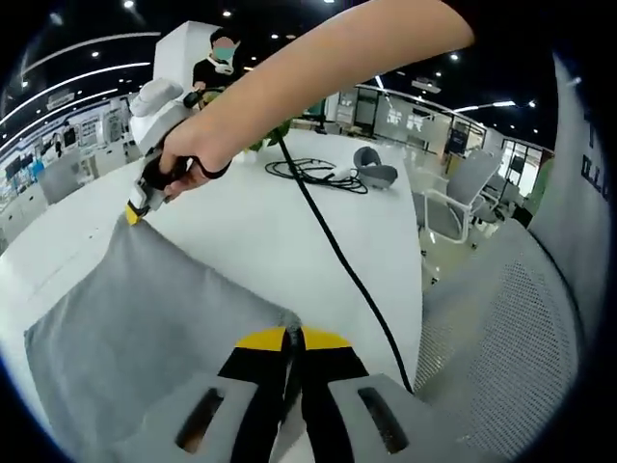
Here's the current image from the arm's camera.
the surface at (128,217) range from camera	20.5 cm
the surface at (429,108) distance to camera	428.0 cm
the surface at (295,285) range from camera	25.5 cm
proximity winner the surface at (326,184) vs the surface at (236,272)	the surface at (236,272)
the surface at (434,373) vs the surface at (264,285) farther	the surface at (264,285)
